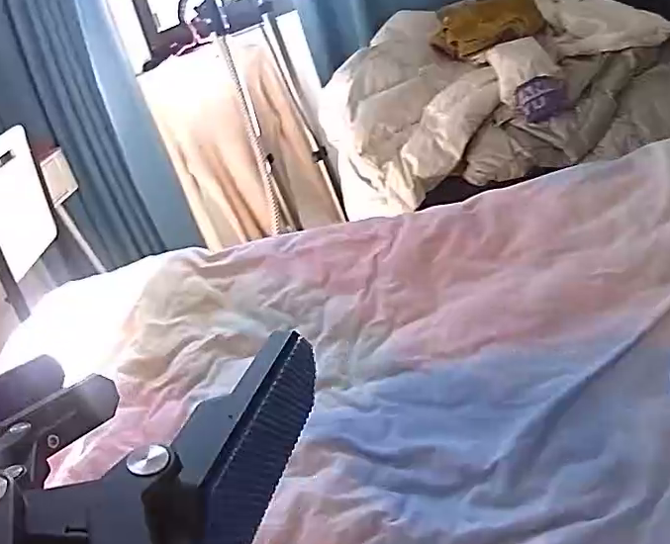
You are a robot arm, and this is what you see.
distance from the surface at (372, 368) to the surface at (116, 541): 0.548 meters
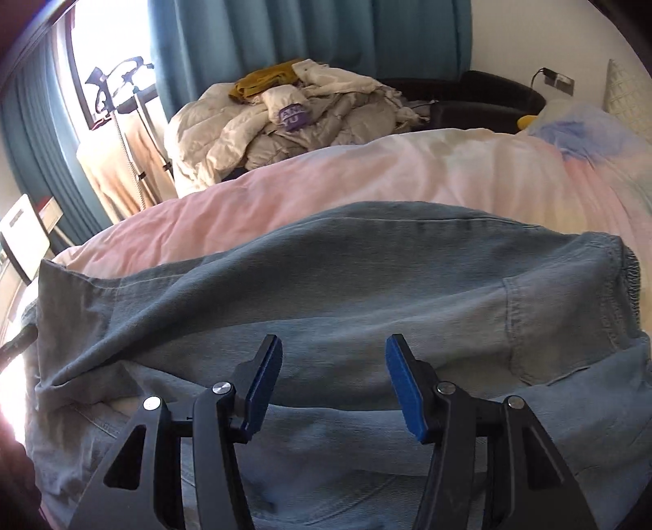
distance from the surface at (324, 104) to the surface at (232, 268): 0.722 meters
